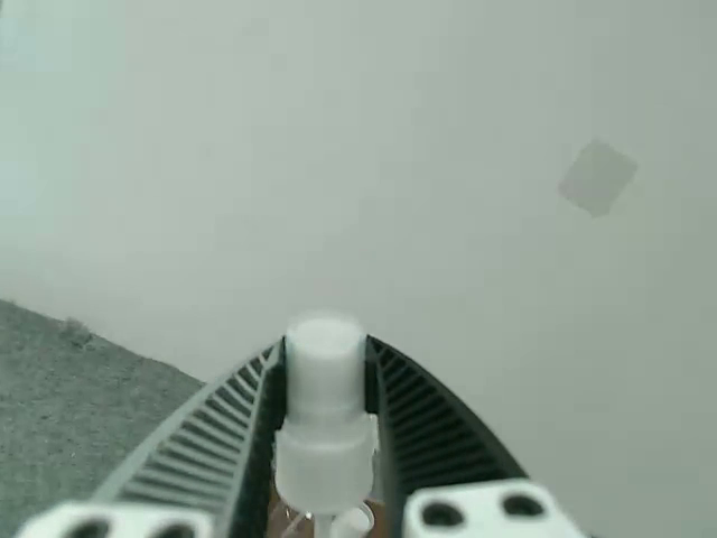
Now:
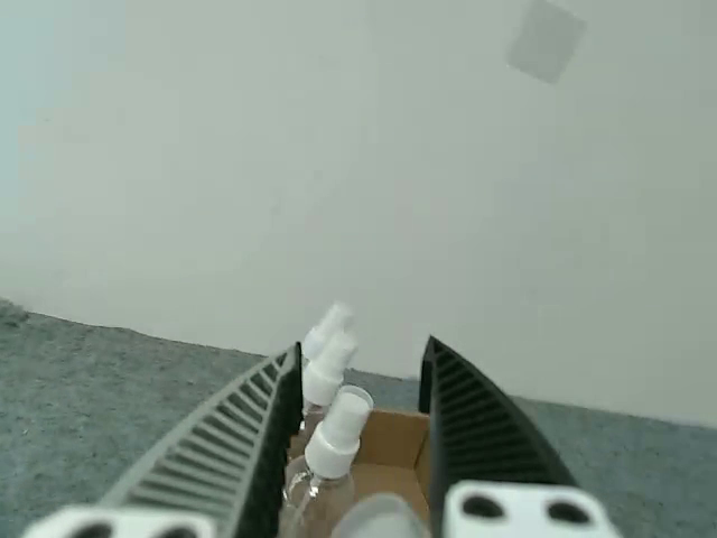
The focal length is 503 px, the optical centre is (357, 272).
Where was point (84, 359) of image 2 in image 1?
[132, 389]
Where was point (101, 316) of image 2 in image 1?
[152, 348]
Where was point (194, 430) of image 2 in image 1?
on the gripper
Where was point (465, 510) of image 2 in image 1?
on the gripper
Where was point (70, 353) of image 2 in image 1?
[120, 382]
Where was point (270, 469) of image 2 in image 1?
on the gripper
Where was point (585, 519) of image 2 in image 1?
on the gripper
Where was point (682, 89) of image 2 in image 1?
out of view
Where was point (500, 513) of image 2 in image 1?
on the gripper
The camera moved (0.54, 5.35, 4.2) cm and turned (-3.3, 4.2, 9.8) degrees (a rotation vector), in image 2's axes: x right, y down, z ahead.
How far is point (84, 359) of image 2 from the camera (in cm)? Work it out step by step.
Match in image 1: (132, 389)
Lens distortion: small
Corrected for the turn = (132, 389) rotated by (3.3, -4.2, -9.8) degrees = (112, 403)
Parallax in y = 403 − 359 = 44 px
Pixels from centre = 403 − 272 = 131 px
Depth = (focal length × move down − pixels from centre × move ahead) / parallax = (503 × 5.35 − 131 × 4.2) / 44 = (2691.05 − 550.2) / 44 = 2140.85 / 44 = 48.7 cm
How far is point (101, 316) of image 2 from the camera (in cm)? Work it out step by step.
Match in image 1: (152, 348)
Lens distortion: small
Corrected for the turn = (152, 348) rotated by (3.3, -4.2, -9.8) degrees = (124, 358)
Parallax in y = 358 − 316 = 42 px
Pixels from centre = 358 − 272 = 86 px
Depth = (focal length × move down − pixels from centre × move ahead) / parallax = (503 × 5.35 − 86 × 4.2) / 42 = (2691.05 − 361.2) / 42 = 2329.85 / 42 = 55.5 cm
